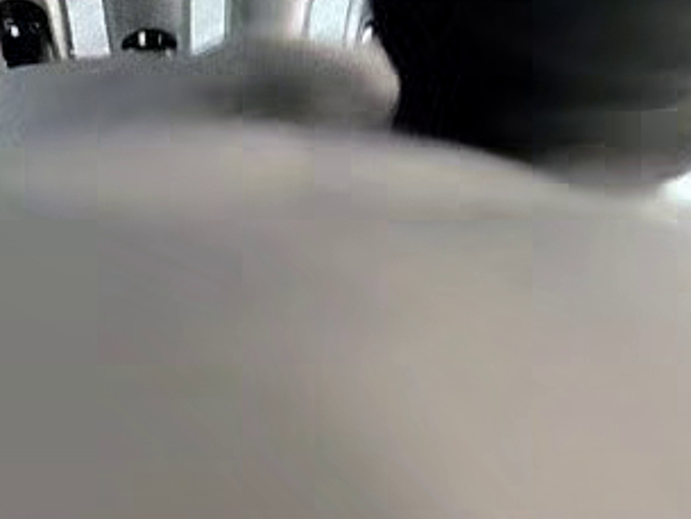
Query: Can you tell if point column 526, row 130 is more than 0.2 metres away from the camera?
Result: no
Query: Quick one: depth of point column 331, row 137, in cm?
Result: 12 centimetres
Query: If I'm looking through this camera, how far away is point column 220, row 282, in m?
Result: 0.06 metres
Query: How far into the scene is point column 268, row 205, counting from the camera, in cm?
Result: 7 centimetres
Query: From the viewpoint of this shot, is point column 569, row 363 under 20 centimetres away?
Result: yes
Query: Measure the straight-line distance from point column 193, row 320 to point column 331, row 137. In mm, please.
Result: 65 millimetres
